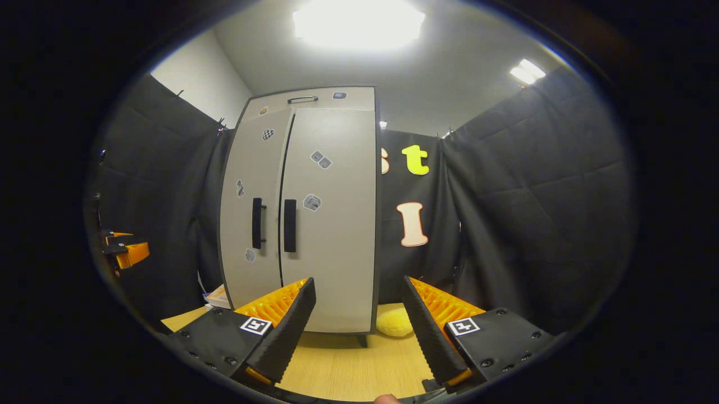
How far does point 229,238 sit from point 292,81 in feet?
7.474

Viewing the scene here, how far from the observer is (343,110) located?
50.5 centimetres

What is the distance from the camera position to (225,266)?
446 mm

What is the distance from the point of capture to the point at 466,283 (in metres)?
0.824

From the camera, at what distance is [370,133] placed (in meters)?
0.489

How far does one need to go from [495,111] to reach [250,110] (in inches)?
49.28

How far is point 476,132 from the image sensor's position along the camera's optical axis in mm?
862

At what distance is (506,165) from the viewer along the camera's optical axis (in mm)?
644

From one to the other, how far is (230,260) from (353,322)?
446mm

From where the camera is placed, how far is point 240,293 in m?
0.429

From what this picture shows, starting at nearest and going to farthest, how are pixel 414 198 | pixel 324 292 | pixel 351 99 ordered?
1. pixel 324 292
2. pixel 351 99
3. pixel 414 198

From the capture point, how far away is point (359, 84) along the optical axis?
54.8 centimetres

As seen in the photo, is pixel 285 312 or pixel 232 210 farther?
pixel 232 210

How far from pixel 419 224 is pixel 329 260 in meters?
0.762

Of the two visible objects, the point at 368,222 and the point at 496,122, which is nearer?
the point at 368,222

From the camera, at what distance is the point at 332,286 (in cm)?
43.0

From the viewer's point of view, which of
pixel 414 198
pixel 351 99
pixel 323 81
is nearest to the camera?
pixel 351 99

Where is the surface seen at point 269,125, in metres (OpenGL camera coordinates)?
(-0.311, 0.312, -0.496)

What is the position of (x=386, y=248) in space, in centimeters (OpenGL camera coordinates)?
(15.2, -28.5, -102.3)

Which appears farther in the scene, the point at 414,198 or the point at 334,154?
the point at 414,198

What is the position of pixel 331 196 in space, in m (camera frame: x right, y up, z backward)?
(-0.076, 0.028, -0.459)

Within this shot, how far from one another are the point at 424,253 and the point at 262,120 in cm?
116.2

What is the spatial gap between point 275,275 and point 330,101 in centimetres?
66.7
